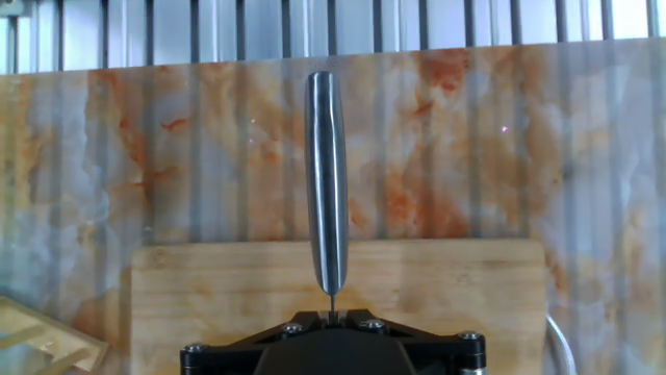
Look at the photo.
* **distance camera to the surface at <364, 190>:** 40 centimeters
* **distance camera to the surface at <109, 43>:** 41 centimeters
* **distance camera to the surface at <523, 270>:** 38 centimeters
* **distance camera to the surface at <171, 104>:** 40 centimeters
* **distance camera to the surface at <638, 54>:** 40 centimeters
